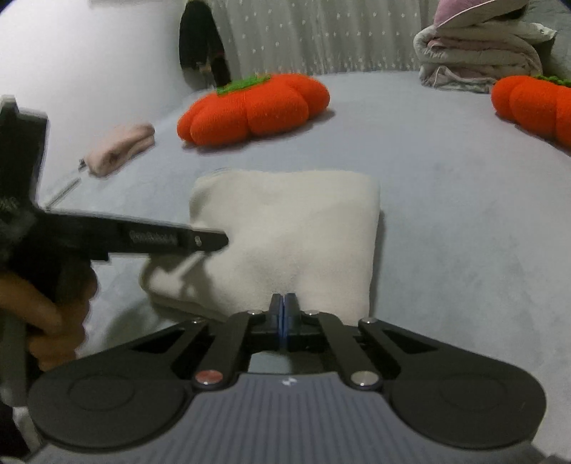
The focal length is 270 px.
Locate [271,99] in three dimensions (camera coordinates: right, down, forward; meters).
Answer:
(-0.030, -0.268, 0.472)

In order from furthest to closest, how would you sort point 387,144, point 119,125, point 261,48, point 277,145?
point 261,48, point 119,125, point 277,145, point 387,144

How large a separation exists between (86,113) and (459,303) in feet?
7.114

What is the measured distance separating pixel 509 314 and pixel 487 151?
1.027ft

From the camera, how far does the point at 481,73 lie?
607 mm

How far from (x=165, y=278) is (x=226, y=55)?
2.753 meters

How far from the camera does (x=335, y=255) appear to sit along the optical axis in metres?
0.165

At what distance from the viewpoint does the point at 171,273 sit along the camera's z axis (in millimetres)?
192

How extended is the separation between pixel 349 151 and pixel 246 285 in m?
0.305

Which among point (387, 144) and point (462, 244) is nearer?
point (462, 244)

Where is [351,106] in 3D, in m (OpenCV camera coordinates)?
(0.163, -0.329, 0.606)

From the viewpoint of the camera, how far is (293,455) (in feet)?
0.112

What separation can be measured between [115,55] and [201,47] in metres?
0.828

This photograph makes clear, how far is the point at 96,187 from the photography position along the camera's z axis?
0.586 metres

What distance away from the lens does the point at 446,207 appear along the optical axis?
24.6 cm

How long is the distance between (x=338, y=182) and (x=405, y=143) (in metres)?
0.242

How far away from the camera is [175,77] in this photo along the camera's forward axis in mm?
2076

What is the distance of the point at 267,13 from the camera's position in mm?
1794

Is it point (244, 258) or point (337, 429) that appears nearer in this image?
point (337, 429)

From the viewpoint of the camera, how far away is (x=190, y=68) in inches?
85.40

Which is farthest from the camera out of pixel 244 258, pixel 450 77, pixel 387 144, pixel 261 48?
pixel 261 48

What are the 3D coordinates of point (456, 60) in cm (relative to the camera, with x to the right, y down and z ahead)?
(58.1, -60.4, 61.8)
